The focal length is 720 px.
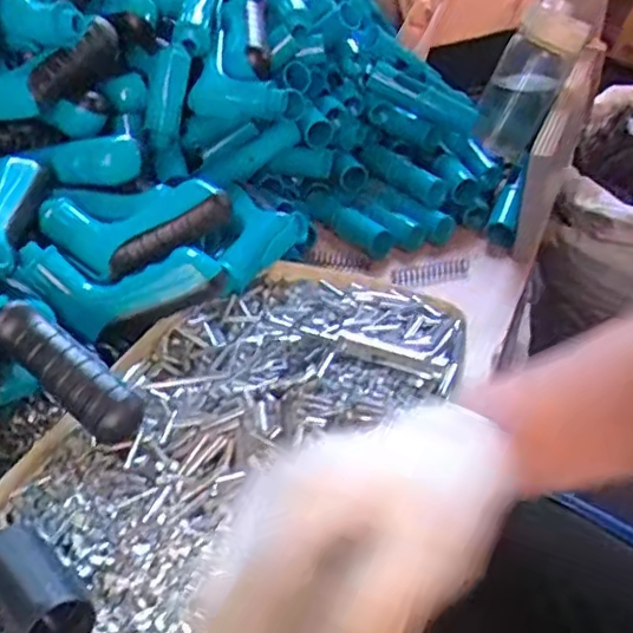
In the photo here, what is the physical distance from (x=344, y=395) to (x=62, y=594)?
0.208 meters

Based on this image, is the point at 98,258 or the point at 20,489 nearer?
the point at 20,489

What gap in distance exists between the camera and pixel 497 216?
0.744m

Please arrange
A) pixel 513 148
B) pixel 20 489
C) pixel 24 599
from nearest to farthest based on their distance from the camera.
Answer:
1. pixel 24 599
2. pixel 20 489
3. pixel 513 148

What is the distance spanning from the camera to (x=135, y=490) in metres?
0.392

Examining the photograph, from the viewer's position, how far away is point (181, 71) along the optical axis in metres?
0.651

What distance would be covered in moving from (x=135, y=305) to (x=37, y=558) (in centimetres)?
21.6

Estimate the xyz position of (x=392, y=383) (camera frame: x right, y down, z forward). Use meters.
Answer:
(0.051, 0.045, 0.481)

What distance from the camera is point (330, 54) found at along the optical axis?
0.787 m

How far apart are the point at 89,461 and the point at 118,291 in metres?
0.141

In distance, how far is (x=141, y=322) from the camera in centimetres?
51.5

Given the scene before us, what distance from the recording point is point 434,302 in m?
0.563

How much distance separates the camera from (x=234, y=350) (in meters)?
0.526

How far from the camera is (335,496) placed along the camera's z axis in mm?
228

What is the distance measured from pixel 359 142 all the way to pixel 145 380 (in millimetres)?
414

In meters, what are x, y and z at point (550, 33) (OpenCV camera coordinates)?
(0.279, -0.337, 0.863)

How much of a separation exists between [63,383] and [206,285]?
4.92 inches

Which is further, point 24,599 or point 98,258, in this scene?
point 98,258

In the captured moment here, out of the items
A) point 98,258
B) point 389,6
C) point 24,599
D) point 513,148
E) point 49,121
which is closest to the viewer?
point 24,599

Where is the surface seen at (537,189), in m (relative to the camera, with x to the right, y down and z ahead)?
(0.279, -0.160, 0.909)

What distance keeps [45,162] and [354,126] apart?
0.347 metres

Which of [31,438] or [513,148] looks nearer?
[31,438]

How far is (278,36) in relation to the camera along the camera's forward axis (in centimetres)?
70.2
